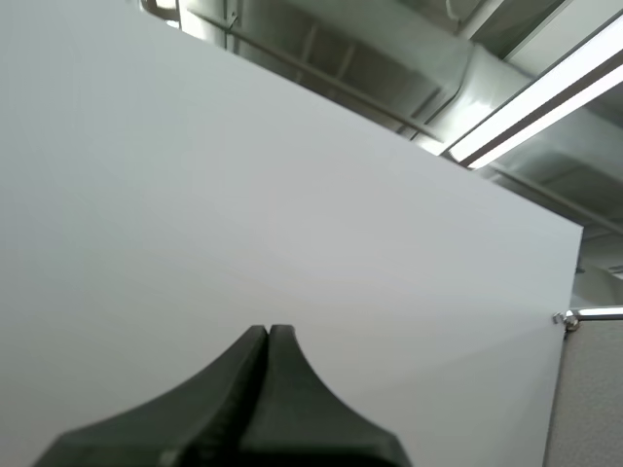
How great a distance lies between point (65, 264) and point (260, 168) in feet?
0.778

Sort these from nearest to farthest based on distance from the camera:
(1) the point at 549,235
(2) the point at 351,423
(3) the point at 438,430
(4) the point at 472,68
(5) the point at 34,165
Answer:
(2) the point at 351,423
(5) the point at 34,165
(3) the point at 438,430
(1) the point at 549,235
(4) the point at 472,68

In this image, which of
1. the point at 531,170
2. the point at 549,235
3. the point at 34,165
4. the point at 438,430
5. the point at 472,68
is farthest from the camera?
the point at 531,170

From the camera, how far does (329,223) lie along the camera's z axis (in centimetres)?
46.9

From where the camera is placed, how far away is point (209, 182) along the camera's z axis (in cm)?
44.7

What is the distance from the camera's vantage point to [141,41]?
467 millimetres

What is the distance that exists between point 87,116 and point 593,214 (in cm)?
233.5

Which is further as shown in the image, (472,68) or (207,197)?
(472,68)

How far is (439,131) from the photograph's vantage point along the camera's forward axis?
1986mm

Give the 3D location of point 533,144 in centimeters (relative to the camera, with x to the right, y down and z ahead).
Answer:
(102.6, -43.4, 174.4)

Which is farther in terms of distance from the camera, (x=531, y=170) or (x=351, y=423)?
(x=531, y=170)

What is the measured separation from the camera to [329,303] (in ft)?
1.481

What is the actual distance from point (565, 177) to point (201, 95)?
1953mm

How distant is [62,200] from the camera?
1.332 feet

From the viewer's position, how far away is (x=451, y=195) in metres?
0.516

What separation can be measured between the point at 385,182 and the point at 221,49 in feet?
0.915

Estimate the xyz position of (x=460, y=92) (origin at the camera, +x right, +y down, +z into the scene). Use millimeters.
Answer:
(677, -666, 1725)

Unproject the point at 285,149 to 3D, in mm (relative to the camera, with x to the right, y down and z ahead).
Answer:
(-36, -111, 476)

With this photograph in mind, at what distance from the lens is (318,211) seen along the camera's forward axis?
0.469m

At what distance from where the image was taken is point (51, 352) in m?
0.379

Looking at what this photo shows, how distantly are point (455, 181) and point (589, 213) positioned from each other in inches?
76.28

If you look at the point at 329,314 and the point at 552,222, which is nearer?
the point at 329,314

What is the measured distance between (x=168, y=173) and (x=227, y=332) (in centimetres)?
19.5
